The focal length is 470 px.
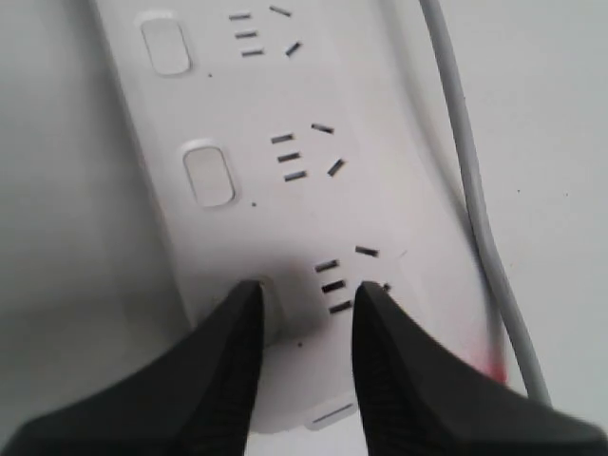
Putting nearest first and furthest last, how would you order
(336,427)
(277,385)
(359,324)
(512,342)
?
(359,324), (277,385), (336,427), (512,342)

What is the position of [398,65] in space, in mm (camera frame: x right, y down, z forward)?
(41, -61, 201)

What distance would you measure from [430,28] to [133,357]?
178mm

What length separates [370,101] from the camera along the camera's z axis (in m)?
0.193

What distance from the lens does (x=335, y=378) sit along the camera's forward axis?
0.136m

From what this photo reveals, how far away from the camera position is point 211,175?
0.450ft

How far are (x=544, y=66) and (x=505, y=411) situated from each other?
0.695ft

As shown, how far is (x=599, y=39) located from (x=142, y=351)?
0.856 ft

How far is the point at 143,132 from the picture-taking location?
13.5 cm

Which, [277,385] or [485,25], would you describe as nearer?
[277,385]

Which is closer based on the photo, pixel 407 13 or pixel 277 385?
pixel 277 385

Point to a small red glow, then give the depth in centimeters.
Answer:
(489, 360), 18.6 centimeters

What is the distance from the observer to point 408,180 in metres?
0.191

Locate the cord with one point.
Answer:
(465, 161)

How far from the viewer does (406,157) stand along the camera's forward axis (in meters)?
0.192

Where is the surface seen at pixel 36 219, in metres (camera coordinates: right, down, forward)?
(-0.083, 0.004, 0.147)

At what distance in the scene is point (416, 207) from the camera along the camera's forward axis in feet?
0.620

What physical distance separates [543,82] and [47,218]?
8.63 inches

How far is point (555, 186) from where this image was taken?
215mm

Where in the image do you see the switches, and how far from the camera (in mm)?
(210, 173), 137 mm

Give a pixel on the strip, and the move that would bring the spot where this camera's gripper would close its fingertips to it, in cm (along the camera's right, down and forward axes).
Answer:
(286, 219), offset (-0.7, -3.0, 2.2)
